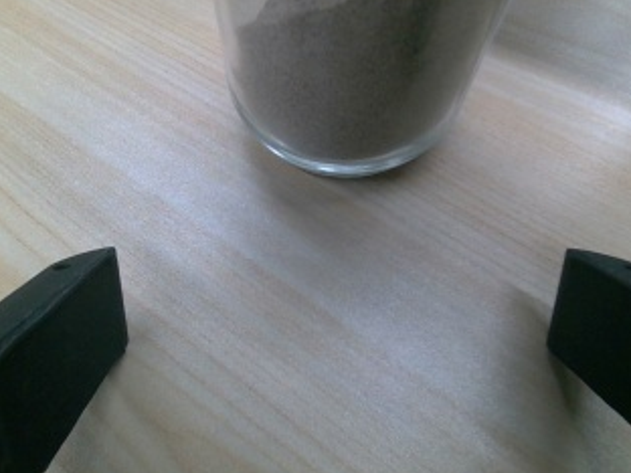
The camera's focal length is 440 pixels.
I need to know which is nearer the camera, the jar at [358, 79] or the spot at [118, 17]. -> The jar at [358, 79]
Please tell me the depth of the spot at [326, 120] as seen from the camera. -> 6.5 centimetres
How far are the jar at [358, 79] and the spot at [203, 284] from each other? -> 4.1 centimetres
What depth does the camera see the spot at [176, 223] at? -> 7.8 centimetres
how far is it the spot at [326, 120] to the spot at [118, 17] -> 7.2 centimetres
